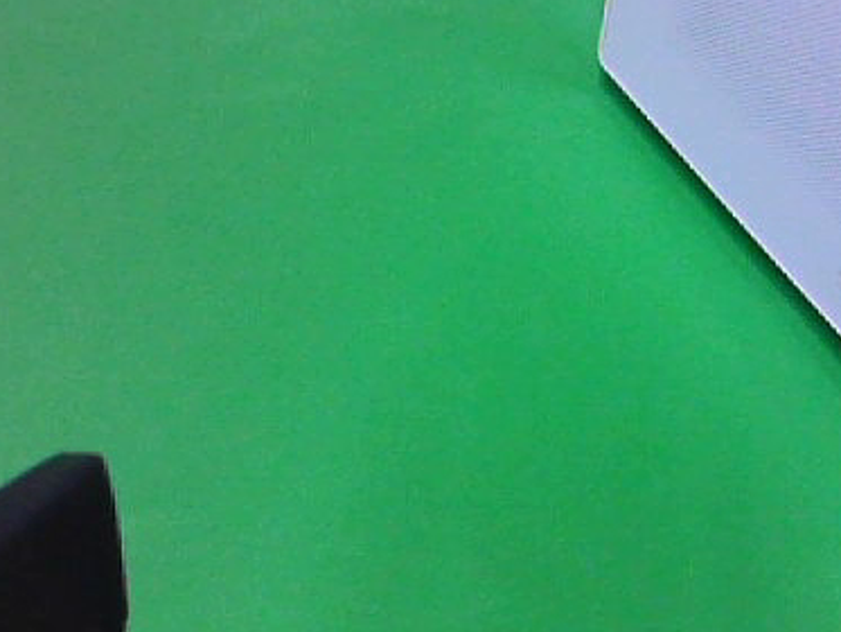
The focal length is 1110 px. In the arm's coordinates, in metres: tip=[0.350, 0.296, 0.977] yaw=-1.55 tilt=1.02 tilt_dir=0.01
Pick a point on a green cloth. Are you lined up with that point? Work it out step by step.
Green cloth: pixel (246, 186)
Going straight down, the gripper lands: below the image
Error right in the image ~ -0.116 m
Error up in the image ~ 0.267 m
Image right, in the arm's axes = (cos(yaw), sin(yaw)) = (cos(-1.55), sin(-1.55)) = (0.021, -1.000)
Image up, in the arm's axes = (-sin(yaw), cos(yaw)) = (1.000, 0.021)
Move = error right * image right + error up * image up = -0.116 * (0.021, -1.000) + 0.267 * (1.000, 0.021) = (0.265, 0.122) m
New position = tip + move = (0.350, 0.296) + (0.265, 0.122) = (0.615, 0.418) m
Length of the move = sqrt(0.265**2 + 0.122**2) = 0.292 m
Lined up (within 0.02 m)? 0.292 >= 0.02, so no
